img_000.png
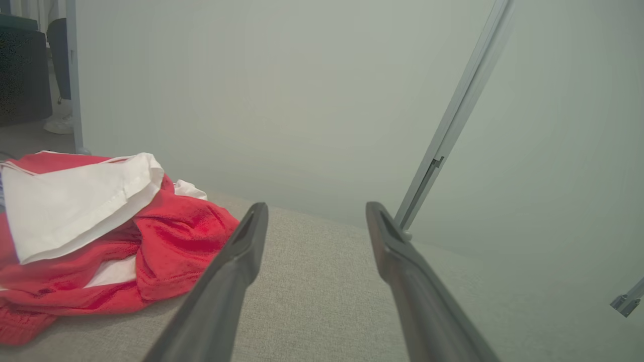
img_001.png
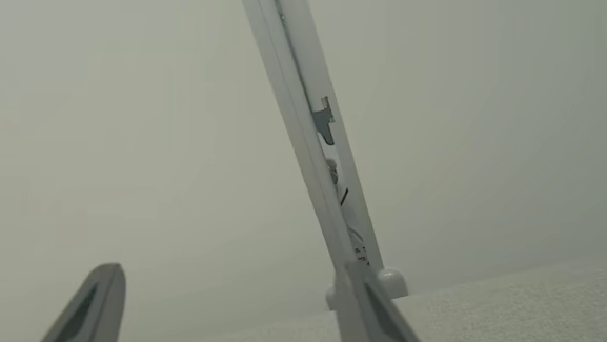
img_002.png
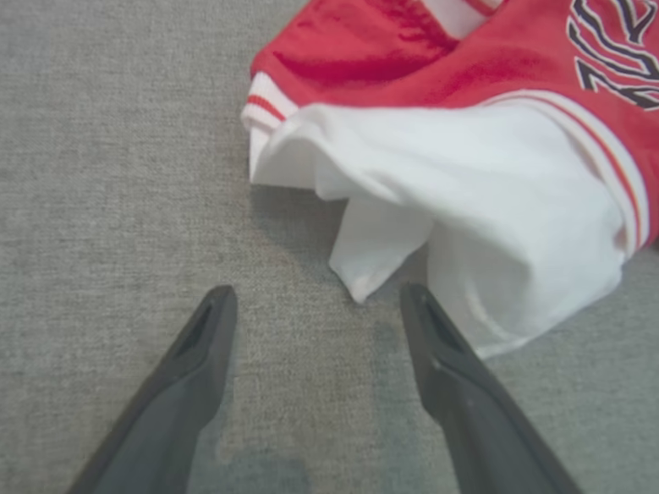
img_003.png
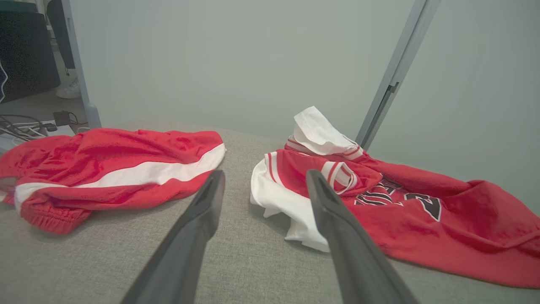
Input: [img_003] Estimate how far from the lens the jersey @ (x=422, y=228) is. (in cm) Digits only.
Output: 23.4
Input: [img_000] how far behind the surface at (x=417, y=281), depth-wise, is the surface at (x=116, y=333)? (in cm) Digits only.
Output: 12.4
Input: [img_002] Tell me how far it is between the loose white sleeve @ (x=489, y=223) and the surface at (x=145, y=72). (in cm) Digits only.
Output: 11.6
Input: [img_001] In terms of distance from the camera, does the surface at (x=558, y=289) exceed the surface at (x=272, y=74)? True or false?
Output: False.
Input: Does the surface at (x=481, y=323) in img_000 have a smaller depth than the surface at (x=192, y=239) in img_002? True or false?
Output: False.
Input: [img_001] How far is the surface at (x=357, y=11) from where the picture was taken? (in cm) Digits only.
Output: 60.4
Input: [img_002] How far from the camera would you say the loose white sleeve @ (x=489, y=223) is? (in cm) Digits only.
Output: 8.3
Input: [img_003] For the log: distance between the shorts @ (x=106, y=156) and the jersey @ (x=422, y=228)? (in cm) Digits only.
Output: 36.5
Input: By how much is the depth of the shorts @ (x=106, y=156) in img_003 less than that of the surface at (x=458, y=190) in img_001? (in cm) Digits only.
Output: 44.9
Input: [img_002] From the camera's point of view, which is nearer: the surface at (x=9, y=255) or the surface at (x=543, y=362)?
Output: surface at (x=9, y=255)
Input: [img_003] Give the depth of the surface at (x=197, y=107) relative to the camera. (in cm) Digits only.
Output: 67.7
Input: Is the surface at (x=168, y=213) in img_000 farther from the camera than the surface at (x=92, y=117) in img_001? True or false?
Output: False.
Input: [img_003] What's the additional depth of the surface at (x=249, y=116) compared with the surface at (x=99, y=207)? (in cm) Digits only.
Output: 50.2
